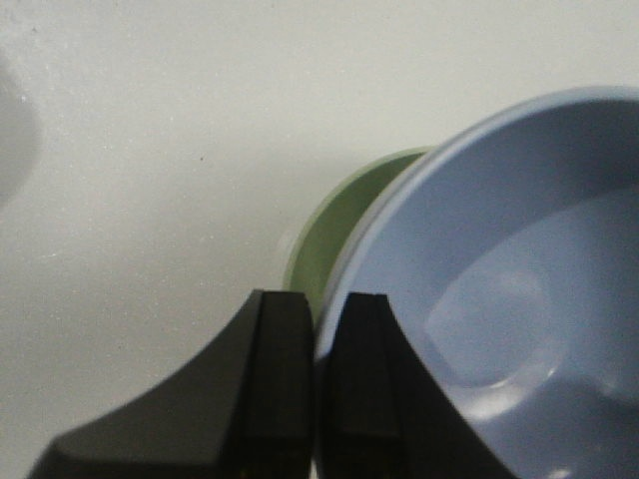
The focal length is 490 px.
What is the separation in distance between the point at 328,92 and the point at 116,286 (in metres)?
0.14

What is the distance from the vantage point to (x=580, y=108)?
0.393 ft

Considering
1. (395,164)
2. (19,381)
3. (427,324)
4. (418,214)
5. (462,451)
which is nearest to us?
(462,451)

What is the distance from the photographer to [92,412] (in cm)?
22.2

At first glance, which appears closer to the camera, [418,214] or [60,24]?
[418,214]

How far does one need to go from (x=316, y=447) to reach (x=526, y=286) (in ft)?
0.34

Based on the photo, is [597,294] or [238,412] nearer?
[238,412]

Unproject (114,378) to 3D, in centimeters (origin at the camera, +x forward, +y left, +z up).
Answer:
(22.4, 9.4, -7.3)

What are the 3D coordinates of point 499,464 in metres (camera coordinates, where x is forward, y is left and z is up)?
(0.067, -0.024, -0.033)

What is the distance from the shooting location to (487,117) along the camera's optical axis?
26.0 cm

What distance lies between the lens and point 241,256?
0.23 metres

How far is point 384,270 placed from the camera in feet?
0.47

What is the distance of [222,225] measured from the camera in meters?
0.23

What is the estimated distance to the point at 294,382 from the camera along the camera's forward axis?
0.273 ft

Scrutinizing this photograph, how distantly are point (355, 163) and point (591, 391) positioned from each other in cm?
13.9

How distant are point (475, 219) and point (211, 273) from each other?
0.436 feet

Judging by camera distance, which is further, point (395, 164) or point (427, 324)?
point (395, 164)

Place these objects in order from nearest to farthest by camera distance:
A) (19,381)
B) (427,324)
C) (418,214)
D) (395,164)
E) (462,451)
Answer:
1. (462,451)
2. (418,214)
3. (427,324)
4. (395,164)
5. (19,381)

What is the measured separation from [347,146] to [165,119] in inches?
3.54

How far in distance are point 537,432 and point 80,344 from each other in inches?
7.50

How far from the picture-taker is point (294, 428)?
0.240ft

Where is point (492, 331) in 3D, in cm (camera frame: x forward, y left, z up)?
(16.4, -5.8, -3.8)

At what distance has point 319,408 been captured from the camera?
0.09m
